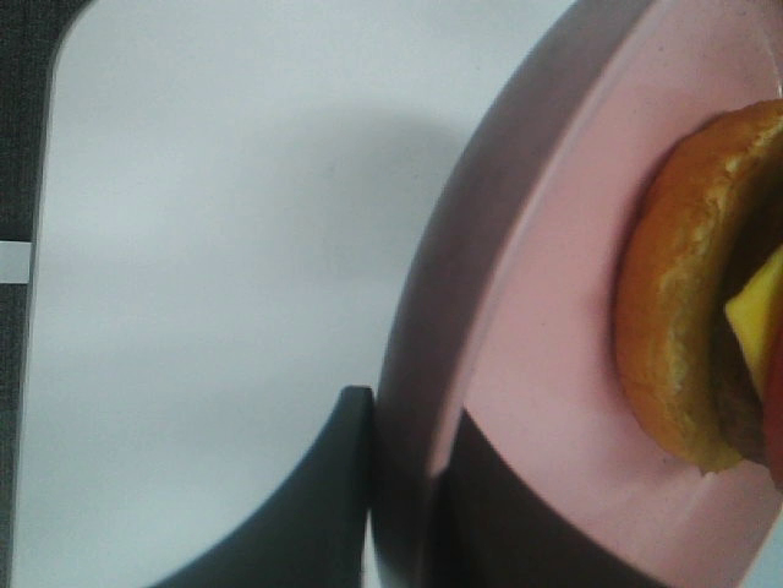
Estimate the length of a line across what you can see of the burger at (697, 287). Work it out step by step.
True size ≈ 8.7 cm
Opposite edges: (697, 131), (697, 466)
Size in the image = 466 - 131 = 335 px
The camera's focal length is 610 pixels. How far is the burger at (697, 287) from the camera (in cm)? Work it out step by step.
Distance = focal length · true size / size in the image = 610 · 8.7 / 335 = 15.8 cm
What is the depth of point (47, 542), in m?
0.256
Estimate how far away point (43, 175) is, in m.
0.217
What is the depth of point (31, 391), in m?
0.236
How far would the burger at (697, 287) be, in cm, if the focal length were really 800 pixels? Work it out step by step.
Distance = focal length · true size / size in the image = 800 · 8.7 / 335 = 20.8 cm
